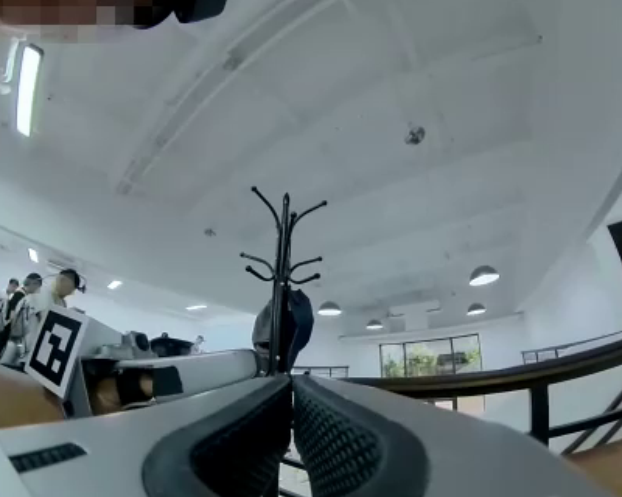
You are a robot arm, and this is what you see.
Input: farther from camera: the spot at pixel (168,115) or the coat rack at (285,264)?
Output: Probably the spot at pixel (168,115).
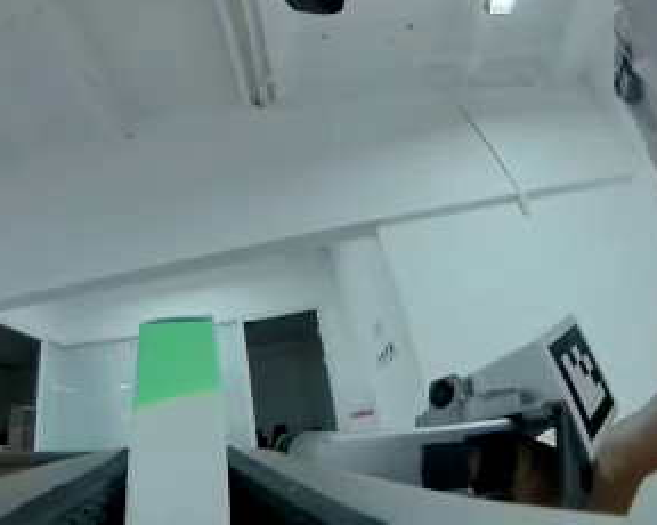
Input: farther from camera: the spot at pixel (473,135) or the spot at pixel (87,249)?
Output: Probably the spot at pixel (473,135).
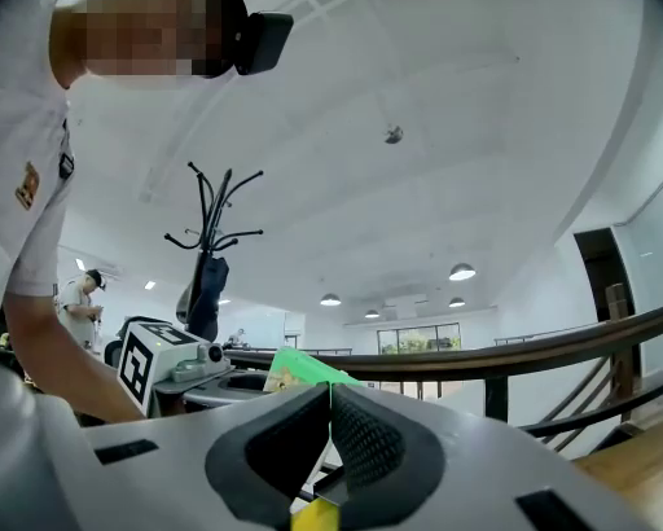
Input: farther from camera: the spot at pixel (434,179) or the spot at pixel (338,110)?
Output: Probably the spot at pixel (434,179).
